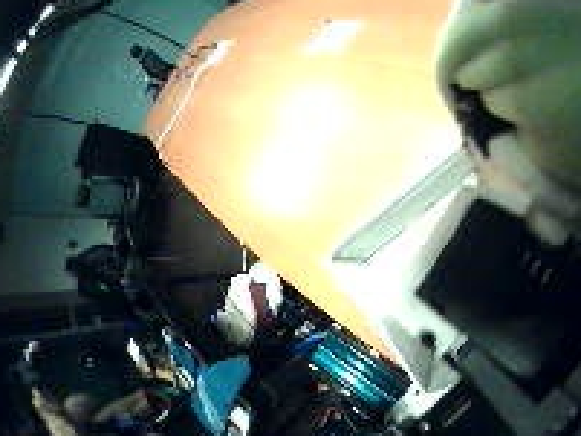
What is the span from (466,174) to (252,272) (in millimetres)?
1205

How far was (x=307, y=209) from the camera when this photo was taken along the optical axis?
52.2 centimetres

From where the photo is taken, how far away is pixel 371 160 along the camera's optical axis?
442 millimetres

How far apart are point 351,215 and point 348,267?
0.540ft

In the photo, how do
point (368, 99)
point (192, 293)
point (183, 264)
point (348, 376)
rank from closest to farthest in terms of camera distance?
point (348, 376) < point (368, 99) < point (192, 293) < point (183, 264)

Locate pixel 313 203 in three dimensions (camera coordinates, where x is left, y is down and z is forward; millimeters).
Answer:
(-53, -35, 514)

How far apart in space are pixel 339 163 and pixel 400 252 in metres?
0.245

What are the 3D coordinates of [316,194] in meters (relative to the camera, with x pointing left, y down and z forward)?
(-0.059, -0.055, 0.513)

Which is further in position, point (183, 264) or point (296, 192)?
point (183, 264)

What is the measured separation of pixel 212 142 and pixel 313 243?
63.1cm

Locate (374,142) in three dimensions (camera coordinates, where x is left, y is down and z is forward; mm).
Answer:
(-172, -170, 445)

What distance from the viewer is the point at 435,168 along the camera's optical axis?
0.223 m

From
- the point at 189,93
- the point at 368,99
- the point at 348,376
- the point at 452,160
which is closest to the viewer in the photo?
the point at 452,160

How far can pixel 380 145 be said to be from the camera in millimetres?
435

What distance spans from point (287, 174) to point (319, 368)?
0.511 meters

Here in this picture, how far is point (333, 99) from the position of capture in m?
0.536

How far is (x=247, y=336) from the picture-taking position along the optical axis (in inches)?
44.41

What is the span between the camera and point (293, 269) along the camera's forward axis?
0.519m

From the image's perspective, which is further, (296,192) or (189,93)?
(189,93)

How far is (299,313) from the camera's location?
1.102 meters

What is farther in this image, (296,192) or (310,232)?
(296,192)

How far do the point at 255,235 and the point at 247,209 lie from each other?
0.289 feet

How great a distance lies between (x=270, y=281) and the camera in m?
1.190
